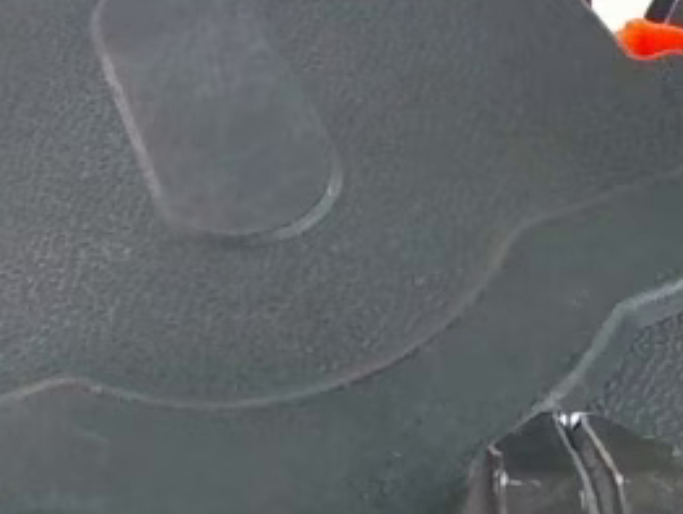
<question>So how far away from us is the lid at (178, 290) in this picture?
[a] 0.235 m
[b] 0.126 m
[c] 0.815 m
[d] 0.438 m</question>
<answer>b</answer>
<question>In this picture, how far from the camera is point (277, 337)?
[a] 0.121 m
[b] 1.245 m
[c] 0.572 m
[d] 0.263 m</question>
<answer>a</answer>
<question>Check whether point (407, 431) lies at a greater depth than point (9, 191).
[a] No
[b] Yes</question>
<answer>a</answer>
